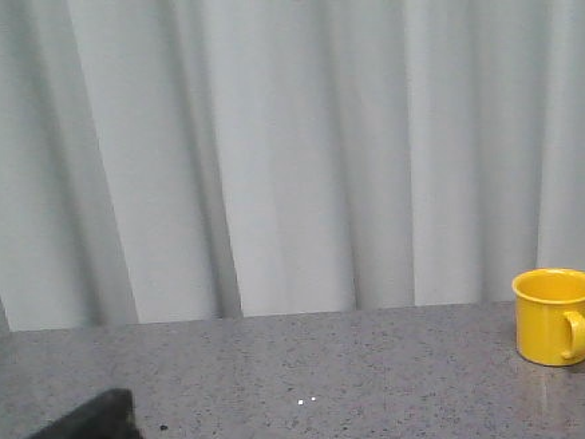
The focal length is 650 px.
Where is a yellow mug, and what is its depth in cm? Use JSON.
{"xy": [557, 297], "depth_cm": 62.7}
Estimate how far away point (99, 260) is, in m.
0.742
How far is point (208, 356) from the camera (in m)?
0.673
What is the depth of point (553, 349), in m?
0.595
